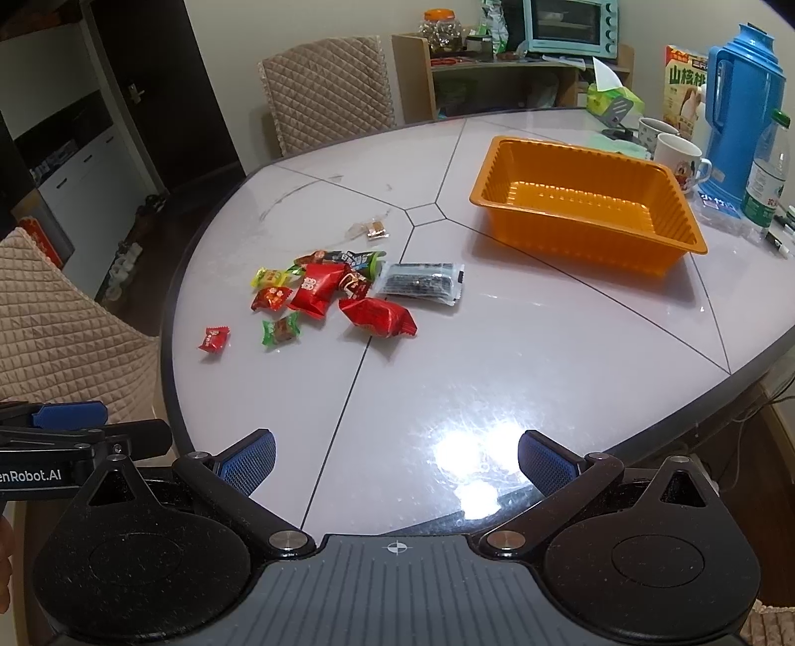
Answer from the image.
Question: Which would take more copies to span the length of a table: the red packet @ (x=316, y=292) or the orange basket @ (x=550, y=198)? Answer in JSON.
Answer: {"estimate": "the red packet"}

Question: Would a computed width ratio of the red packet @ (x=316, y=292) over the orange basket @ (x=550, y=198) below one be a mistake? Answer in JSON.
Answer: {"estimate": "no"}

